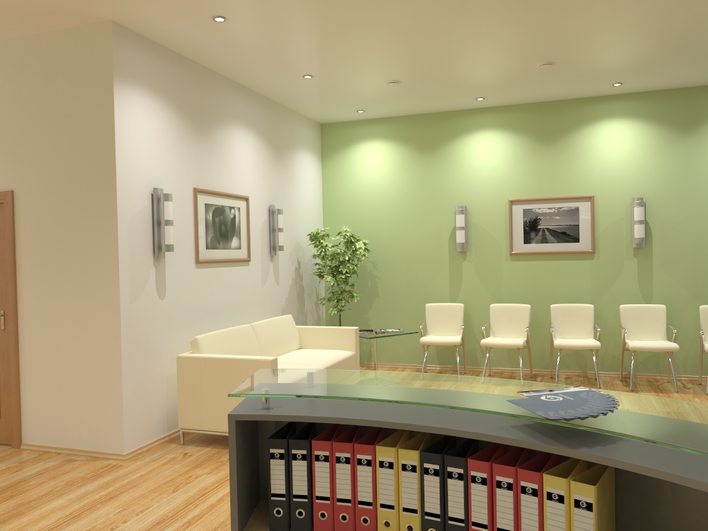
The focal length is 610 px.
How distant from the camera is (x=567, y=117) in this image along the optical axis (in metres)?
7.42

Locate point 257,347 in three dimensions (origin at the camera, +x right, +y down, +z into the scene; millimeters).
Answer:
(-925, 786, 5880)

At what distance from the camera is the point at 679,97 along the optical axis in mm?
7015

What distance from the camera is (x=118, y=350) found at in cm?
469

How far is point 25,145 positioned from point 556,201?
572cm

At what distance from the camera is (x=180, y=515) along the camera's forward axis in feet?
12.0

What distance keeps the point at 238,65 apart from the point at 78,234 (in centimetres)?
222

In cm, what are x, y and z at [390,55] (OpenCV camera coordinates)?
(34, -193, 563)

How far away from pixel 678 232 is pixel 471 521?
21.4 ft

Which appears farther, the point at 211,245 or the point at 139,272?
the point at 211,245

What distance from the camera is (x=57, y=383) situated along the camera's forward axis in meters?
4.90

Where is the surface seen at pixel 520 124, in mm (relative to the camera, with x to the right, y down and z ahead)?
(2064, -1755, 7610)

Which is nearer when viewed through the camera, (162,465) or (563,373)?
(162,465)

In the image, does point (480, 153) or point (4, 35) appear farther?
point (480, 153)

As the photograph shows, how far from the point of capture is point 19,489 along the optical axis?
415 centimetres

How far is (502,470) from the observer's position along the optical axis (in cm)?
156

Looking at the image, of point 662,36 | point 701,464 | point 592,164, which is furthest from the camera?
point 592,164

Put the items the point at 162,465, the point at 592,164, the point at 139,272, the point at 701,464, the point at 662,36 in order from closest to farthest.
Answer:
the point at 701,464 → the point at 162,465 → the point at 139,272 → the point at 662,36 → the point at 592,164

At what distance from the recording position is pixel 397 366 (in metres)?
8.20

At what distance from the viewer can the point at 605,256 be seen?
24.0 feet

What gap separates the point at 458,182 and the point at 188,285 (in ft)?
12.8

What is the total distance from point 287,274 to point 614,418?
6.15m

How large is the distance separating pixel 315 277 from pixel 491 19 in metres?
4.33
